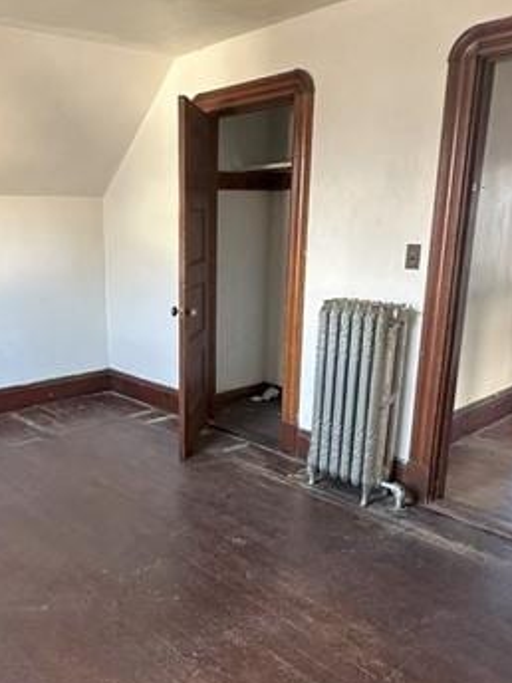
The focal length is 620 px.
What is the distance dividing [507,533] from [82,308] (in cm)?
322

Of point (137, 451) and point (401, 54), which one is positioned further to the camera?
point (137, 451)

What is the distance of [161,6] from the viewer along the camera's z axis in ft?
9.98

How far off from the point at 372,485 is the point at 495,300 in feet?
5.68

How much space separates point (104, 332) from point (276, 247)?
1.49m

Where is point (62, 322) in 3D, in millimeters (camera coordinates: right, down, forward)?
(-1500, -134, 4579)

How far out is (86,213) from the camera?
464 centimetres

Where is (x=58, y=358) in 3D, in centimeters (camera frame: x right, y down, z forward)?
(-154, 14, 460)

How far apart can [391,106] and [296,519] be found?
1945mm

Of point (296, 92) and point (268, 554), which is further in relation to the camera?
point (296, 92)

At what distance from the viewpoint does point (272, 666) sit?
1920 mm

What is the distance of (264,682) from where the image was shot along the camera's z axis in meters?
1.85

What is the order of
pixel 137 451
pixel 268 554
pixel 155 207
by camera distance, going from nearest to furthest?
pixel 268 554, pixel 137 451, pixel 155 207

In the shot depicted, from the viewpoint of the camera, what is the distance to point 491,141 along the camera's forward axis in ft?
12.6

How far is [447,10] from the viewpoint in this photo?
2.88 m

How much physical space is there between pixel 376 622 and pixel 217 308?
104 inches

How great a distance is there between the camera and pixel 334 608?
226 centimetres

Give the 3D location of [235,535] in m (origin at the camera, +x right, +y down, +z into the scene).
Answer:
(-0.11, 0.87, 2.74)

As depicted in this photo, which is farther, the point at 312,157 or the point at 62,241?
the point at 62,241

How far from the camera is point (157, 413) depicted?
441 cm

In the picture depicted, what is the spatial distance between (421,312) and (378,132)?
869 millimetres

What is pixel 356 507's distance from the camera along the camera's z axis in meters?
3.09

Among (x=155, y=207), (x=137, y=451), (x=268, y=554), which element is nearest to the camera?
(x=268, y=554)
